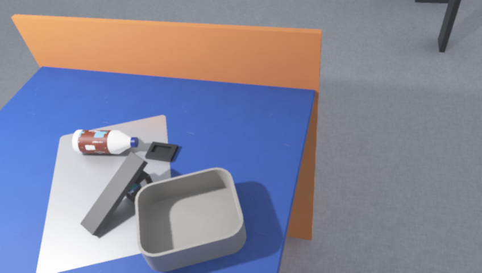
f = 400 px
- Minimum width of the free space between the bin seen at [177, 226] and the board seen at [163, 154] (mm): 115 mm
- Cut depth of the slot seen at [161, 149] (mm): 8 mm
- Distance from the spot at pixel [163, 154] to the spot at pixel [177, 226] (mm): 234 mm
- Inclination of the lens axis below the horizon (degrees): 46°
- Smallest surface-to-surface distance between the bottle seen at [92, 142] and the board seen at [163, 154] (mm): 31 mm
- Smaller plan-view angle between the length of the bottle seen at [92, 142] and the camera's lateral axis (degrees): 7°
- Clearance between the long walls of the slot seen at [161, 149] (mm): 28 mm
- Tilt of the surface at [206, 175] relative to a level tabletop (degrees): 90°
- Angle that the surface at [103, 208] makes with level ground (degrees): 23°
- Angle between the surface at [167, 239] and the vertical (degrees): 90°
